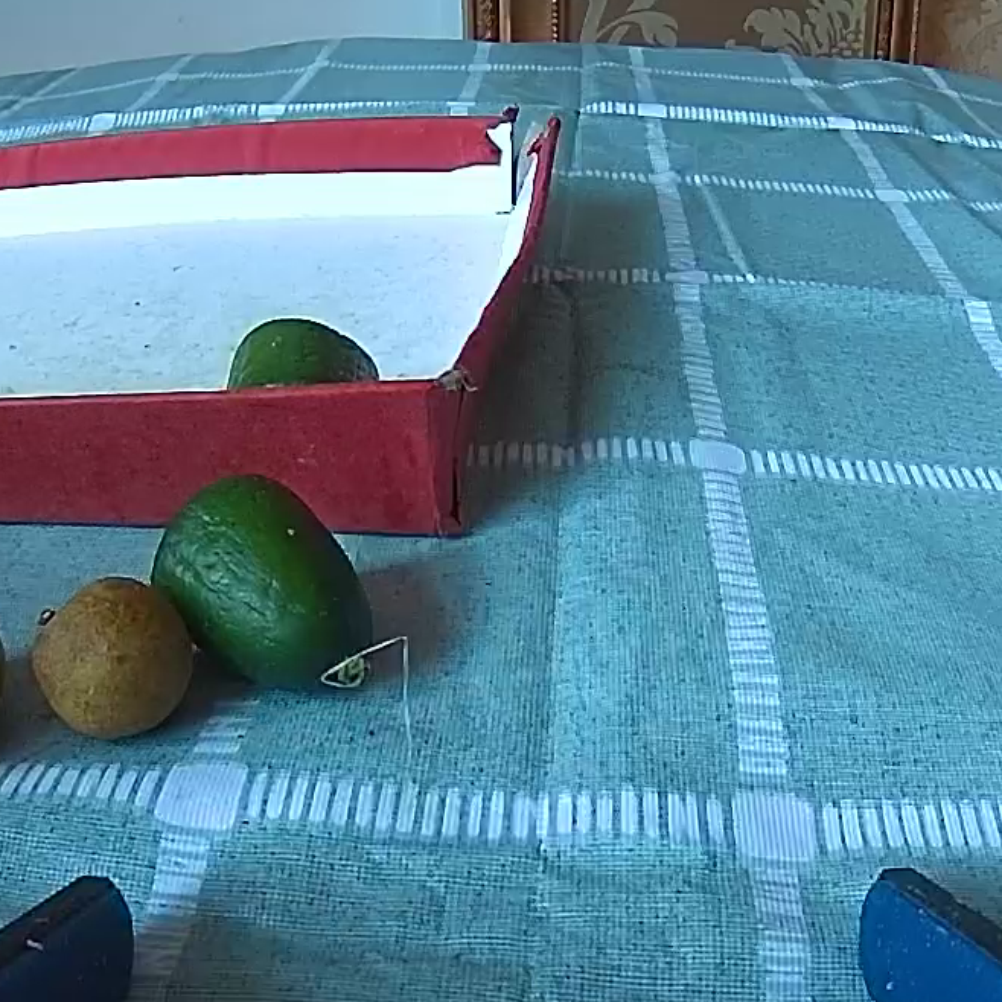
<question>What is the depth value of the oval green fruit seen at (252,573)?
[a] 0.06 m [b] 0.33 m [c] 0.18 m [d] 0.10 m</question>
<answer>c</answer>
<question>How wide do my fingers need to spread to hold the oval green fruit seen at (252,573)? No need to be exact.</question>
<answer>0.03 m</answer>
